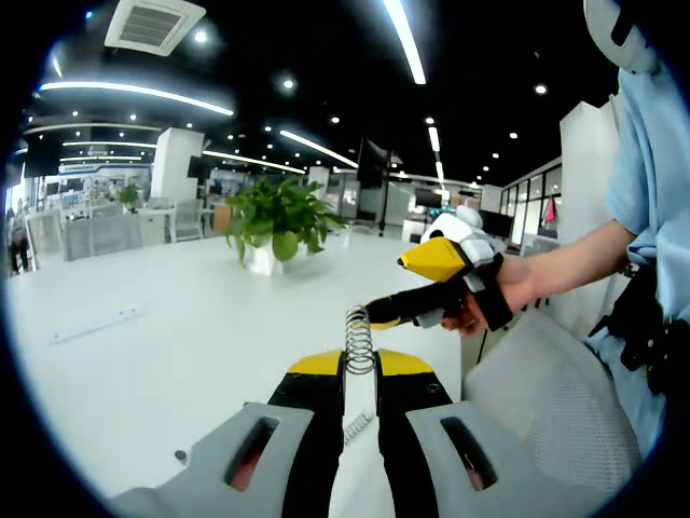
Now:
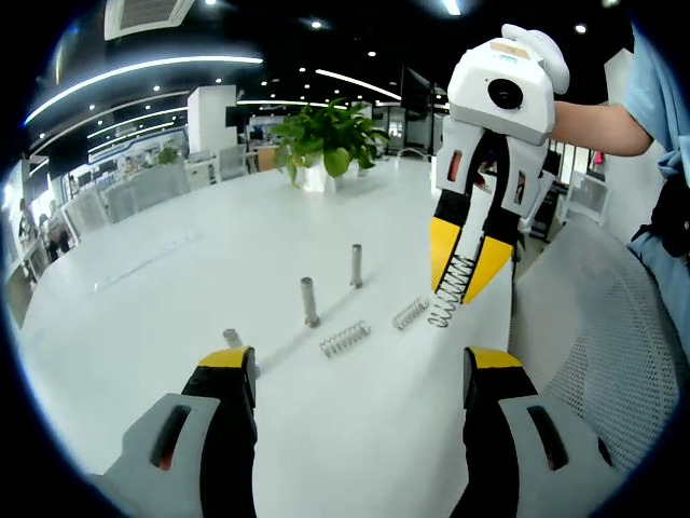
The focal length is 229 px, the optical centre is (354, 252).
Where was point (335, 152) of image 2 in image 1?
[284, 235]
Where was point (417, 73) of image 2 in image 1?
[376, 145]
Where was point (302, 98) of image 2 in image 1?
[263, 158]
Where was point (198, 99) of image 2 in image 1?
[168, 141]
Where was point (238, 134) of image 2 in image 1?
[198, 186]
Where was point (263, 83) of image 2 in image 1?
[230, 137]
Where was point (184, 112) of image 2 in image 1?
[153, 150]
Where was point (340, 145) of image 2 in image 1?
[289, 228]
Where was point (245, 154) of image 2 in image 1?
[201, 211]
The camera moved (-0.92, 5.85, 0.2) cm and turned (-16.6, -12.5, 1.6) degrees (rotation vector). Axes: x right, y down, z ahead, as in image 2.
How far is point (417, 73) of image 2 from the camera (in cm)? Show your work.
Match in image 1: (376, 145)
Lens distortion: too large to triangulate
Depth ~ 140.7 cm
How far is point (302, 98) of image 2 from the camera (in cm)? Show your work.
Match in image 1: (263, 158)
Lens distortion: too large to triangulate
Depth ~ 503.2 cm
